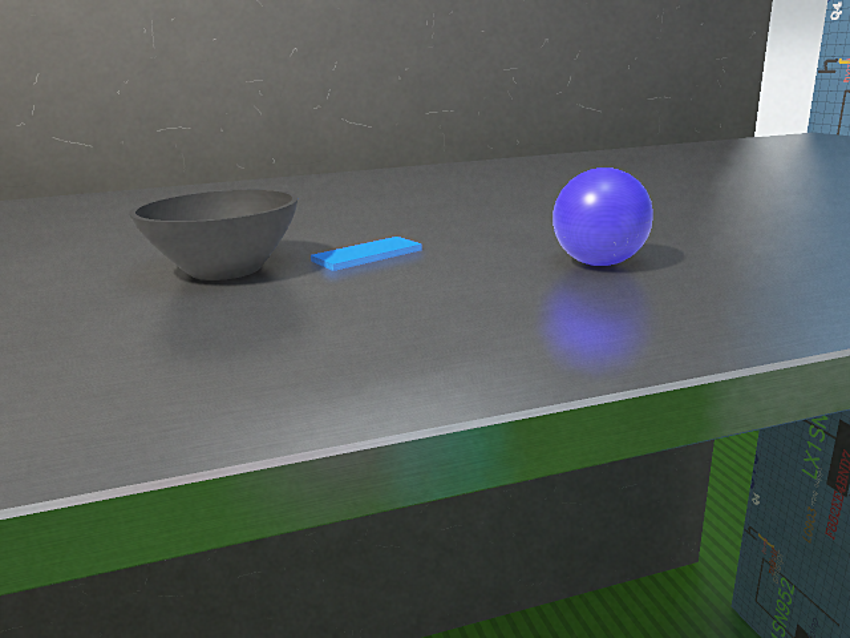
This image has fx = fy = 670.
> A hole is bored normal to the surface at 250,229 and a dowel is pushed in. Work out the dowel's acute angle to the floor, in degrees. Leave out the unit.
24
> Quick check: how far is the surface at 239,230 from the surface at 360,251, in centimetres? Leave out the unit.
9
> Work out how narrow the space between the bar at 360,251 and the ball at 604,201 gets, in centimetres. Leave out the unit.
9
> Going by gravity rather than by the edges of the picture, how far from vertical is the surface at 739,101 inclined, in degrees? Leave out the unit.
0
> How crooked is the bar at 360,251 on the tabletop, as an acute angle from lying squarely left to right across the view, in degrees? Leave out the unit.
37
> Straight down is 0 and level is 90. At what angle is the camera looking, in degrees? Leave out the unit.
69
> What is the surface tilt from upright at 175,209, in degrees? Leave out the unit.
23
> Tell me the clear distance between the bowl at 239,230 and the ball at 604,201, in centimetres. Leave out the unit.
15
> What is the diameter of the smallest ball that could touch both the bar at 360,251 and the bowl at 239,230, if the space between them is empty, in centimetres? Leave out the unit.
2
